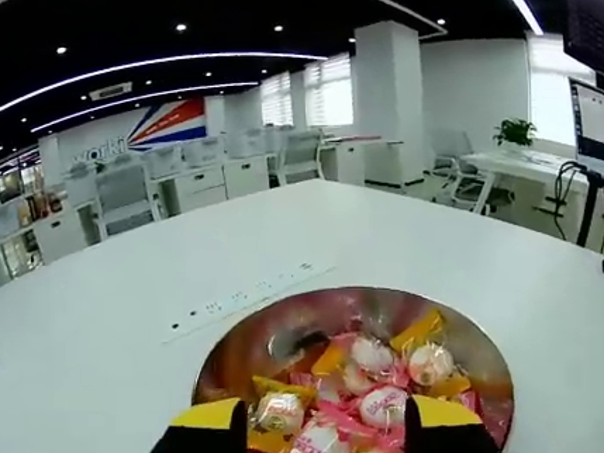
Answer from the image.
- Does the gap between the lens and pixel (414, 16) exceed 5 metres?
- Nope
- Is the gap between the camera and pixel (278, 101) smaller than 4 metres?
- Nope
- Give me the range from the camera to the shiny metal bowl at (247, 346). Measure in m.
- 0.214 metres
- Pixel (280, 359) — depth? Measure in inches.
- 8.8 inches
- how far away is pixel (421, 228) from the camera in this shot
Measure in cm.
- 60.8 centimetres
